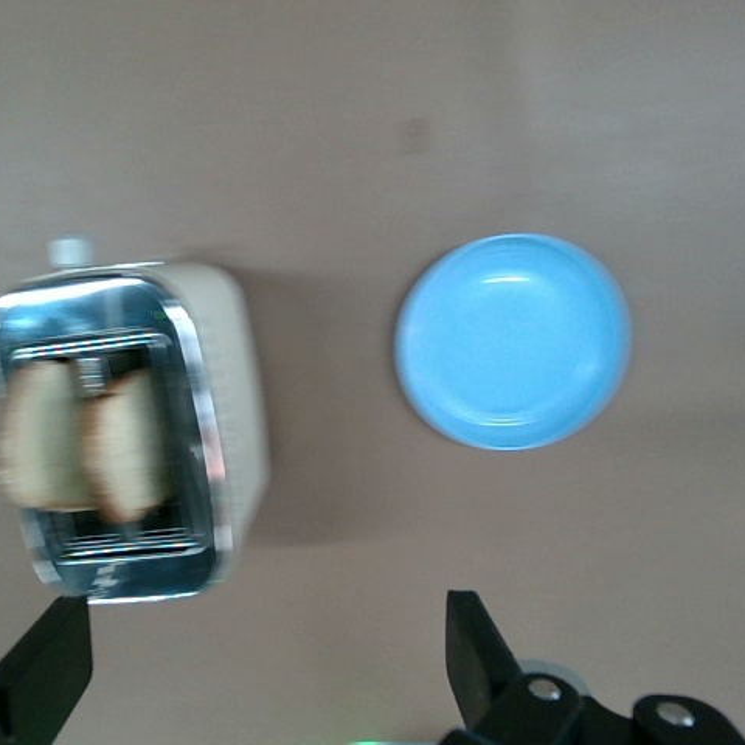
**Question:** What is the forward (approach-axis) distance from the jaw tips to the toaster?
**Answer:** Around 301mm to go.

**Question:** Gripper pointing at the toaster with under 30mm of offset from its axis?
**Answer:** Nope.

